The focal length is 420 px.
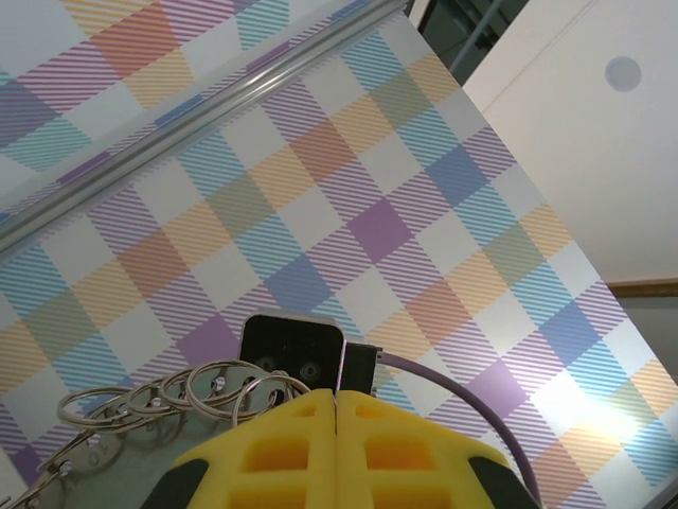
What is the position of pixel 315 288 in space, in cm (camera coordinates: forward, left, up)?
(72.1, 3.1, -5.7)

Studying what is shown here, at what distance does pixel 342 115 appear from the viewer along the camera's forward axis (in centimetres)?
75.8

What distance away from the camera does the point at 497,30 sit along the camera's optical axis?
2.73 m

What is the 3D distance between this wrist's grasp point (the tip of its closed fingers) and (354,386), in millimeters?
87

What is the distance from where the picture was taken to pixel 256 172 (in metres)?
0.73

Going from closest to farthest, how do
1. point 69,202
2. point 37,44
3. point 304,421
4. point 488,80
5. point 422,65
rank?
point 304,421 → point 37,44 → point 69,202 → point 422,65 → point 488,80

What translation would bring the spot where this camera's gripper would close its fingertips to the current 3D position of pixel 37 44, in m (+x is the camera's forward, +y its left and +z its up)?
(0.331, 0.305, 0.253)

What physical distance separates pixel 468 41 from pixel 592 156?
1299 mm

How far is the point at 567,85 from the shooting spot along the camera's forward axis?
6.395 ft

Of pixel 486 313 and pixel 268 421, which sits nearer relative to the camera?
pixel 268 421

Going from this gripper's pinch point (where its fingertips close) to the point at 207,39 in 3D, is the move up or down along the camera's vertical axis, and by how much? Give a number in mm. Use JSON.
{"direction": "up", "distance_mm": 337}

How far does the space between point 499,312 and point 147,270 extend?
617mm

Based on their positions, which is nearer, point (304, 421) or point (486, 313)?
point (304, 421)

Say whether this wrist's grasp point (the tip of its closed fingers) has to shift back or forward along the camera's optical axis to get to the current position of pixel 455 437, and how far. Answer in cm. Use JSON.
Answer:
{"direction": "back", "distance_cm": 2.3}

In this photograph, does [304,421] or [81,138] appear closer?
[304,421]

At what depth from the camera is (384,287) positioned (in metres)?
0.73

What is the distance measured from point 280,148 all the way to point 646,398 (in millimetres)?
803

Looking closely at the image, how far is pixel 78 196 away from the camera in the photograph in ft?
2.21

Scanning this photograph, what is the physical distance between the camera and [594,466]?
73.2 cm

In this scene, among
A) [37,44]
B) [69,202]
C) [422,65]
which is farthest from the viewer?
[422,65]

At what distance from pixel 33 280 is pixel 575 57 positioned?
2.17 meters

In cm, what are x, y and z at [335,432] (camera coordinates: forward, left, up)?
(7.2, 0.0, -3.1)

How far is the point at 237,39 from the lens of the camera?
0.62 m

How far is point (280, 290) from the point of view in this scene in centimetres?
71.6

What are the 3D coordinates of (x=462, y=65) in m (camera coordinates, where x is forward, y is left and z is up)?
(2.882, -0.903, 1.329)

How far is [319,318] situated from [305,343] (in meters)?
0.01

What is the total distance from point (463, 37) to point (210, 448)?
11.022 feet
